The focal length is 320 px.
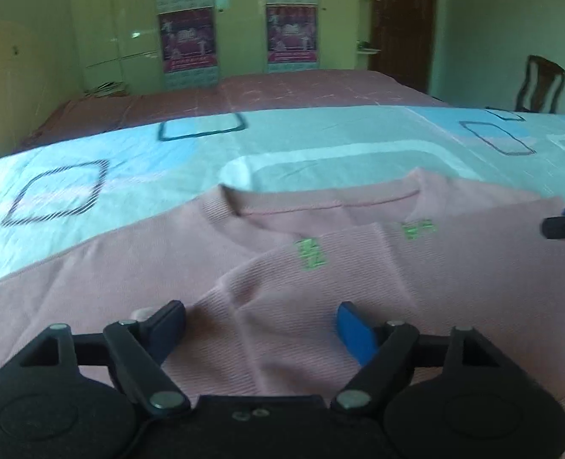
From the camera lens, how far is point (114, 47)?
174.3 cm

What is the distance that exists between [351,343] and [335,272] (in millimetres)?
56

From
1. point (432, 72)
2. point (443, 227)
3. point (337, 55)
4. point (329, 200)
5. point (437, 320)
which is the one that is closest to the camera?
point (437, 320)

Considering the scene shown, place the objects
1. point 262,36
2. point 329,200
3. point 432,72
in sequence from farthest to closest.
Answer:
point 432,72
point 262,36
point 329,200

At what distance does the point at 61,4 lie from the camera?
1.253m

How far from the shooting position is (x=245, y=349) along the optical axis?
5.30 inches

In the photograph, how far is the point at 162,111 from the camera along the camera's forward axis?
1.332 m

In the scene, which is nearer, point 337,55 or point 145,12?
point 145,12

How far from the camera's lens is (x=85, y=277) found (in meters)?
0.170

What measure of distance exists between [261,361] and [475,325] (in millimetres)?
119

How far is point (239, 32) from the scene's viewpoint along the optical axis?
1.943 meters

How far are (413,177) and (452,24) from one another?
3524 millimetres

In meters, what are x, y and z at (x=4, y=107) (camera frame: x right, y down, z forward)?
(-1.114, -0.507, 0.828)

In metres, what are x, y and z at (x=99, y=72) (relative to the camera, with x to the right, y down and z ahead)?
(-1.318, -1.159, 1.814)

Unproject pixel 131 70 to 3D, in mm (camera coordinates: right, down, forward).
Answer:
(-1072, -1162, 1890)

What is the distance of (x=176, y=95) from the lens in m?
1.533

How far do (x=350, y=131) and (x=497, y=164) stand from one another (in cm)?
19.0

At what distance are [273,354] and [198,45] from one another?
7.643ft

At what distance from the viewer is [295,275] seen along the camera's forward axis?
0.573 feet

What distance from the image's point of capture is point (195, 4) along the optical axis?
1.728 metres

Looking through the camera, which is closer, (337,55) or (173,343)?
(173,343)

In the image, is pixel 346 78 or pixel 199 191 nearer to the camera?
pixel 199 191

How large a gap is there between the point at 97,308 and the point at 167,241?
0.066 m
